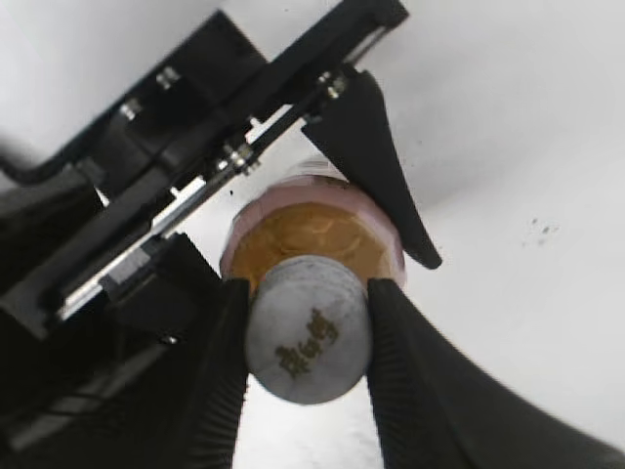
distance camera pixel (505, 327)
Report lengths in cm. 32.4 centimeters
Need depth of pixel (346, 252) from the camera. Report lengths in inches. 5.4 inches
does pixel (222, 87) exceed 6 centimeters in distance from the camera Yes
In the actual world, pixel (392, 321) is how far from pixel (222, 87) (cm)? 7.3 centimeters
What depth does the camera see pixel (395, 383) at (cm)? 8.9 centimeters
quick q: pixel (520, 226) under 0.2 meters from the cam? No
